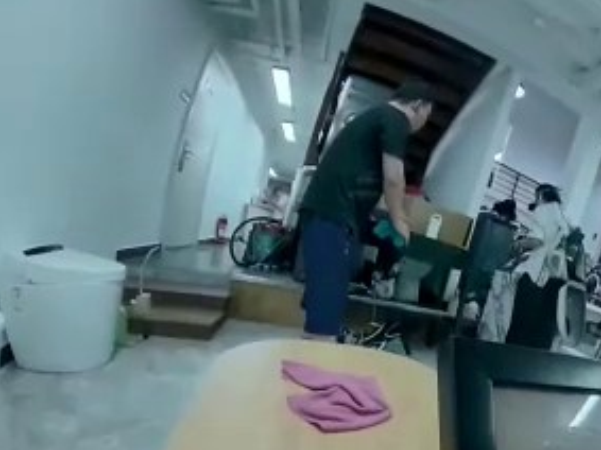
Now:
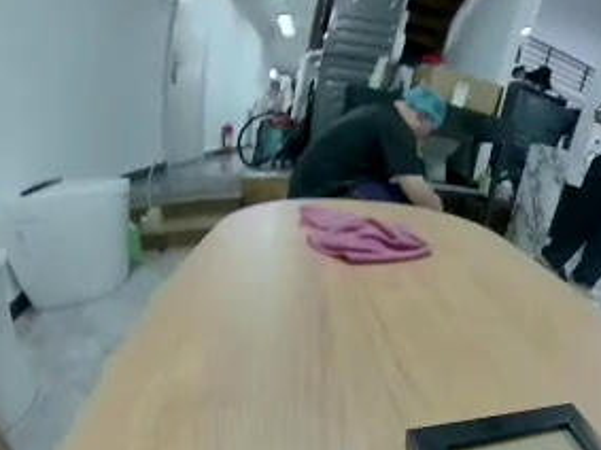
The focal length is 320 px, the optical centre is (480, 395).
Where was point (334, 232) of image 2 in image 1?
[310, 395]
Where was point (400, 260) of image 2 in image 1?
[365, 426]
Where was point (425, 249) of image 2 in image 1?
[388, 412]
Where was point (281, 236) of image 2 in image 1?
[265, 389]
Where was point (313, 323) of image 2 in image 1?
out of view
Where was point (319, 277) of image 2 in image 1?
[297, 443]
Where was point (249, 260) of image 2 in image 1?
[239, 420]
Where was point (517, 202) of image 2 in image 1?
[482, 321]
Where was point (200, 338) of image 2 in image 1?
out of view
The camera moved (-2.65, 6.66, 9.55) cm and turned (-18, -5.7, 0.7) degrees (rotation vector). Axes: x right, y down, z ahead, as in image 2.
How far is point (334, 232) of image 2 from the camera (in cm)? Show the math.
In image 1: (310, 395)
Lens distortion: too large to triangulate
Estimated depth ≈ 35.8 cm
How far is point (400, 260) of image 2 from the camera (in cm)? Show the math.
In image 1: (365, 426)
Lens distortion: too large to triangulate
Estimated depth ≈ 36.9 cm
